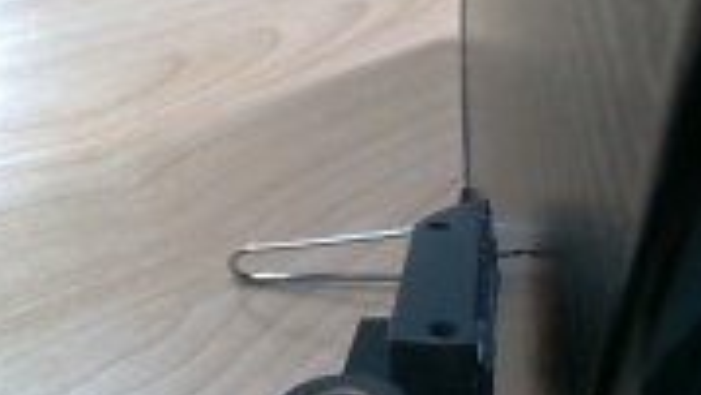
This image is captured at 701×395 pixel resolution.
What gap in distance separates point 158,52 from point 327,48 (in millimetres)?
65

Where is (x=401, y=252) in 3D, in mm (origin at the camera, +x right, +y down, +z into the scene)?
(18, 18, 285)

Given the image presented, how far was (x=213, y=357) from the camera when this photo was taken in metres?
0.242

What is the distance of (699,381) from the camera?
0.060 meters

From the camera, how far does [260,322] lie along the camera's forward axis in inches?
9.98

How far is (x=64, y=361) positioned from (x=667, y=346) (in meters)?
0.200

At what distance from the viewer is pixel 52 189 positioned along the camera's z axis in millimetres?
271

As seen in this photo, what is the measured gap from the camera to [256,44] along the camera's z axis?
0.342m

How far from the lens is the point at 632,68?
0.059 meters

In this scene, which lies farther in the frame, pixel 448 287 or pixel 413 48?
pixel 413 48

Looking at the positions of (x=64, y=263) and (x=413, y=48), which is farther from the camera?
(x=413, y=48)

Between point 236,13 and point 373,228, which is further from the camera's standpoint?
point 236,13

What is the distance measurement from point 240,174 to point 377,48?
98 millimetres

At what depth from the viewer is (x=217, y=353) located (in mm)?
244

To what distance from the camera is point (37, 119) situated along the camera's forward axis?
11.38 inches

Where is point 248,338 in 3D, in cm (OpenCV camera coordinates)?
(-2.8, 4.1, 24.9)

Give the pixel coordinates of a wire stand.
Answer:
[319, 256]

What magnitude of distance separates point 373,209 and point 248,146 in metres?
0.048
